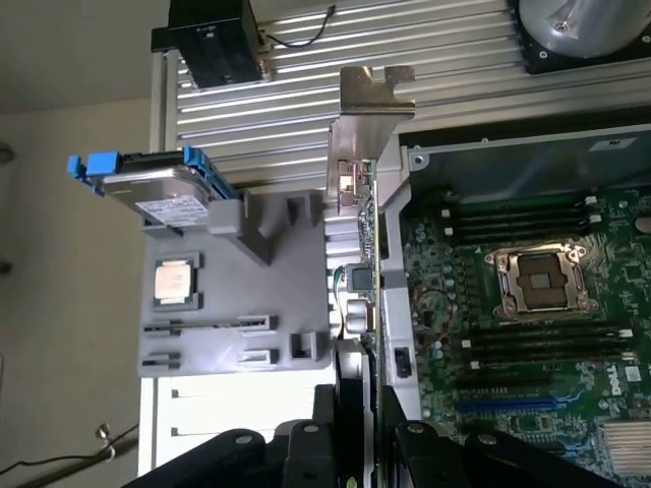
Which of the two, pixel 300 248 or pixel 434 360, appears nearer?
pixel 434 360

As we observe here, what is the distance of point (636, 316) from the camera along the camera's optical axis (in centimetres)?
39.0

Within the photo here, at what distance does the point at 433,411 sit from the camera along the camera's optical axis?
39.2cm

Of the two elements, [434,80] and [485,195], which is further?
[434,80]

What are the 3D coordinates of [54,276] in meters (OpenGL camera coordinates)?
(-0.981, -0.100, -1.438)

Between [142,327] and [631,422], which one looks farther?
[142,327]

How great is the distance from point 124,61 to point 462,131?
144.1 centimetres

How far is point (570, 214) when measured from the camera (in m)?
0.42

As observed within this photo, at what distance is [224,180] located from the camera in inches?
15.71

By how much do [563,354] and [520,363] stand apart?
42mm

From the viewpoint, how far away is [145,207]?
0.39 metres

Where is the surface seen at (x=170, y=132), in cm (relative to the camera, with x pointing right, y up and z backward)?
(-20.4, 15.4, -52.8)

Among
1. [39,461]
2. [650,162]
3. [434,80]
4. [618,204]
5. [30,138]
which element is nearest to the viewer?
[650,162]

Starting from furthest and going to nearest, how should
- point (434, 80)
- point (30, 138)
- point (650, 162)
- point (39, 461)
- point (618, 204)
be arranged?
point (30, 138) > point (39, 461) > point (434, 80) > point (618, 204) > point (650, 162)

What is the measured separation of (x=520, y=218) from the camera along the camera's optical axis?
427mm

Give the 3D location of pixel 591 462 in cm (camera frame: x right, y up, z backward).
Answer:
(24.6, -19.7, -36.4)

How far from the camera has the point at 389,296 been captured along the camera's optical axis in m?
0.28

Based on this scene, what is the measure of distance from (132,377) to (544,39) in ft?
4.64

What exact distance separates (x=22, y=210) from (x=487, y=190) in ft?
5.70

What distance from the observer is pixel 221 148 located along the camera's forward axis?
1.686ft

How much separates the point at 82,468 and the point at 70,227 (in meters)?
1.18

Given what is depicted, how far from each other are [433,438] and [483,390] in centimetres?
33.2

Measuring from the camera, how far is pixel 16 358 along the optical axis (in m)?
1.38
